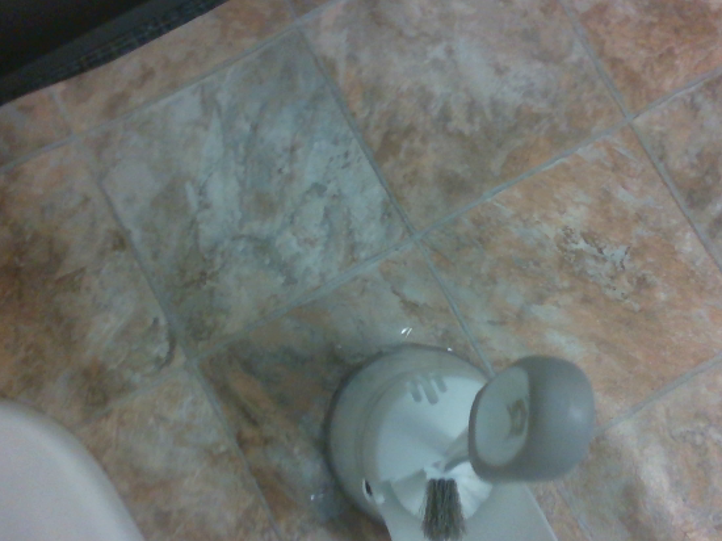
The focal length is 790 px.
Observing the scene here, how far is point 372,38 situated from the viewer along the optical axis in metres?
0.645

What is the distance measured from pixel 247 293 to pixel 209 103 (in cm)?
15.7

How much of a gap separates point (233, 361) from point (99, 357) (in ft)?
0.332

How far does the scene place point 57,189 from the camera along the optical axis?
2.053 feet

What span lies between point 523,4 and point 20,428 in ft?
1.660

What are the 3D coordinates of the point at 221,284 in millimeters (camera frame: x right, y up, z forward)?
(-109, -11, 619)

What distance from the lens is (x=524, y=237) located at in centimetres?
62.6

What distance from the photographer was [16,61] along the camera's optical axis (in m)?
0.640

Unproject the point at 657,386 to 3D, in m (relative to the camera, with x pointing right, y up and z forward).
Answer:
(0.225, -0.088, 0.611)

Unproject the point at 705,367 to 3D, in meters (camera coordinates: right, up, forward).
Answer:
(0.263, -0.074, 0.615)

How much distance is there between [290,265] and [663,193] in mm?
299

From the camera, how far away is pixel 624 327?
61.8cm

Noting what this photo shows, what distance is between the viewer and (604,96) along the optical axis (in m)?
0.643

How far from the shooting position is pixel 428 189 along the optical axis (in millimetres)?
630

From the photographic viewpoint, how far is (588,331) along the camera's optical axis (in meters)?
0.616

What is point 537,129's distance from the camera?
25.14 inches

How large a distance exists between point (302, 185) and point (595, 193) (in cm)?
23.1

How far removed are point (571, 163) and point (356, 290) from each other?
0.653 feet
